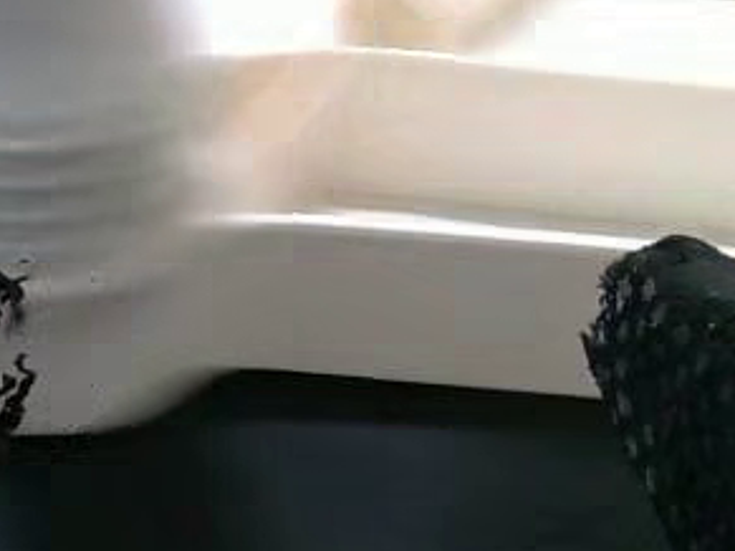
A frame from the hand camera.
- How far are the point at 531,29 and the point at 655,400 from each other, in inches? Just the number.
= 7.3
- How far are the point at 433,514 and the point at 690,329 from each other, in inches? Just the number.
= 3.2
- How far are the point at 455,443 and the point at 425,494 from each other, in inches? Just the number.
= 0.4
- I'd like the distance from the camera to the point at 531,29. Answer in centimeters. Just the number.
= 26.2
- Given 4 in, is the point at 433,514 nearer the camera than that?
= no
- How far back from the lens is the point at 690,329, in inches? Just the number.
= 3.5
